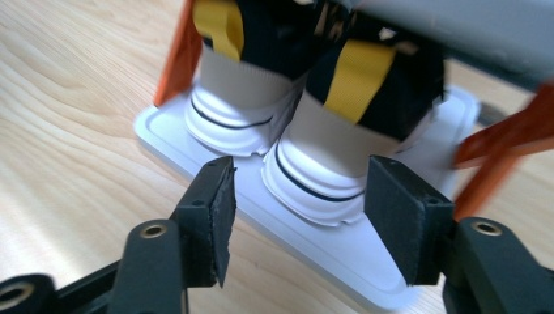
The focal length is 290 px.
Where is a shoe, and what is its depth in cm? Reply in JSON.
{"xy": [363, 114], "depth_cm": 14.6}
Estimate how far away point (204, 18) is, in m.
0.160
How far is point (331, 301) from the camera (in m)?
0.174
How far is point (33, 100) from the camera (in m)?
0.248
